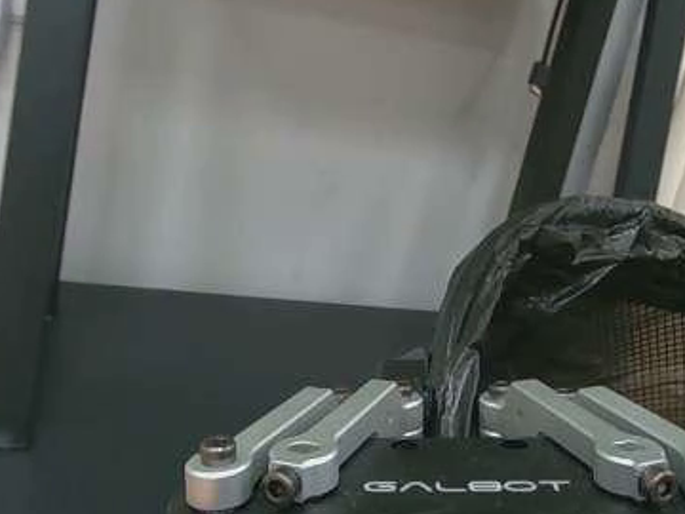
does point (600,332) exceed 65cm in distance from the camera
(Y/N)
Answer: N
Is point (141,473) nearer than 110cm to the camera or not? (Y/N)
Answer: Y
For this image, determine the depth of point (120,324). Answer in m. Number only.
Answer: 0.778
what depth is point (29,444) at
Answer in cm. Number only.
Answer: 58.1
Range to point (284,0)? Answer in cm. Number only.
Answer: 82.1
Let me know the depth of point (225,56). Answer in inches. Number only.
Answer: 32.7
